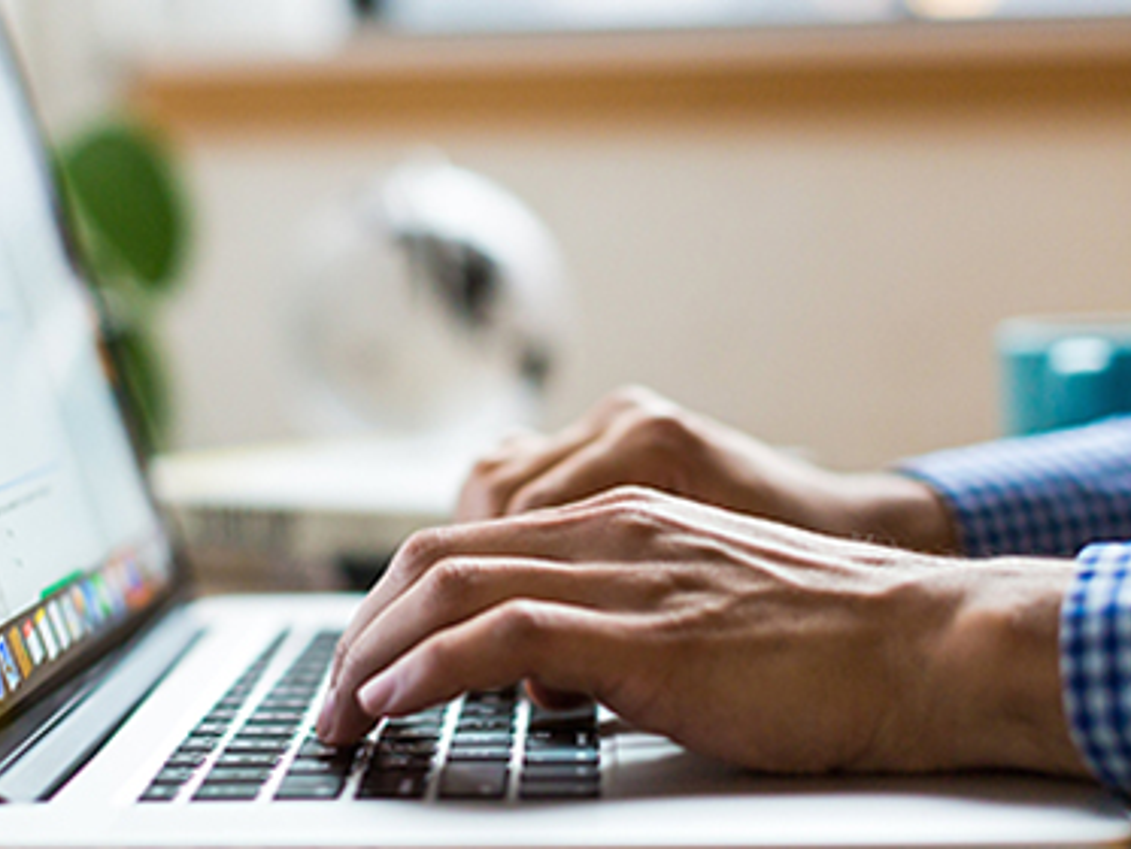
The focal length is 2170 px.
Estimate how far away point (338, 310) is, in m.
1.09
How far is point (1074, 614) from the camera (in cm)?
55.1
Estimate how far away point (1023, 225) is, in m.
1.32
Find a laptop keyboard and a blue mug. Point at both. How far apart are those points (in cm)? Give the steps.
Laptop keyboard: at (383, 759), depth ≈ 56.9 cm
Blue mug: at (1123, 365), depth ≈ 89.5 cm
Gap across the image ≈ 31.4 cm
Depth gap = 89.5 − 56.9 = 32.6 cm
Total distance = √(gap across the image² + depth gap²) = √(31.4² + 32.6²) = 45.3 cm
